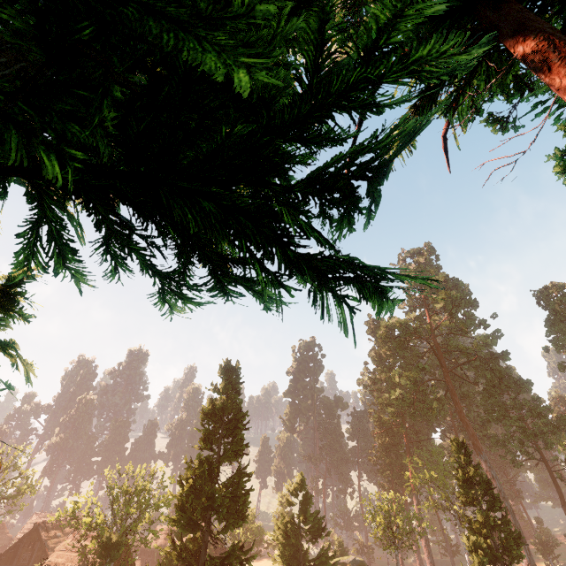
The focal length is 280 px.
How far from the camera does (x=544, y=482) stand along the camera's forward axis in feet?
216

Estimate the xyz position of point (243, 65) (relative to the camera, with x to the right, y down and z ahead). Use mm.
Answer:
(-129, -712, 925)

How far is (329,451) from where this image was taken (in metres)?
73.8

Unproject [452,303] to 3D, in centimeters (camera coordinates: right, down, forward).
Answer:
(2908, 357, 4859)

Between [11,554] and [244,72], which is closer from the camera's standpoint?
[244,72]

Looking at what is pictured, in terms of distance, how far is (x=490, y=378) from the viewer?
46.3 metres

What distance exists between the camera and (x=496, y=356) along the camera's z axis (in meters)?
47.8

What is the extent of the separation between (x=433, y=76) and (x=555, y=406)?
8682 cm

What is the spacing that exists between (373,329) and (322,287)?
61544 millimetres

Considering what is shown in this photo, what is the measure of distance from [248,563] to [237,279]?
30583 millimetres

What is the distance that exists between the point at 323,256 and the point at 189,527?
30.1 meters

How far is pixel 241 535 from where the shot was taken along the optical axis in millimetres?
43312

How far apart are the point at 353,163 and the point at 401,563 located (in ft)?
221

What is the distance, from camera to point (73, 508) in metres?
26.5

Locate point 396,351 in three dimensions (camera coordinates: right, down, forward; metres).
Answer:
(20.74, 12.51, 51.66)

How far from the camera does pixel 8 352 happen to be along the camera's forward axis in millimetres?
3674

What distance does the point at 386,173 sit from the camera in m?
2.80

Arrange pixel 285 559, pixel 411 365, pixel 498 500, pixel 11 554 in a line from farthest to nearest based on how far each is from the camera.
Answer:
pixel 411 365
pixel 11 554
pixel 285 559
pixel 498 500

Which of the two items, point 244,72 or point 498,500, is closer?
point 244,72

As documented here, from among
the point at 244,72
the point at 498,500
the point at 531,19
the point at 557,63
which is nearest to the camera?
the point at 244,72

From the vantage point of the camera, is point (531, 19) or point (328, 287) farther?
point (531, 19)

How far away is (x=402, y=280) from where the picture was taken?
230 cm

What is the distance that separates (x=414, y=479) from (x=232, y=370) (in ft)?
112
